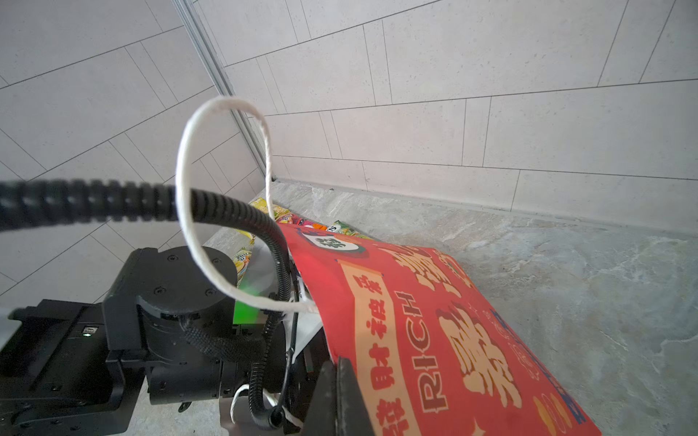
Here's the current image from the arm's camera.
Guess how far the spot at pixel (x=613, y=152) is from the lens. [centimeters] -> 36.1
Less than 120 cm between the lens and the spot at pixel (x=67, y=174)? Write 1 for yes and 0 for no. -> 1
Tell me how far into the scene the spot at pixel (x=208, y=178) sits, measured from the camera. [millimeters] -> 766
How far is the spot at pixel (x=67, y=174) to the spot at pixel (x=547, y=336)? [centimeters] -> 92.4
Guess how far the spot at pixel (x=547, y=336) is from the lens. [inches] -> 12.6
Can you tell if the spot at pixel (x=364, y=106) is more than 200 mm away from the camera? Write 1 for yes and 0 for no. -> 1
